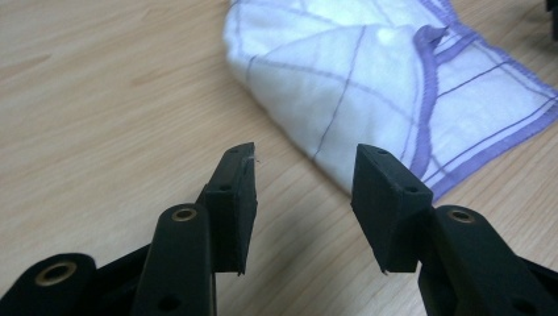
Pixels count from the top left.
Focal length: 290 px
Operator: quick q: the spot at pixel [431, 13] under 50 cm from the cam? (Y/N)
Robot: Y
Operator: Estimate depth: the spot at pixel [40, 216]. [cm]
Robot: 13.1
Operator: Between the spot at pixel [65, 107] and the cloth @ [369, 73], how far is it (cm)? If it isn't there, say 'not visible'.
Robot: 16.8
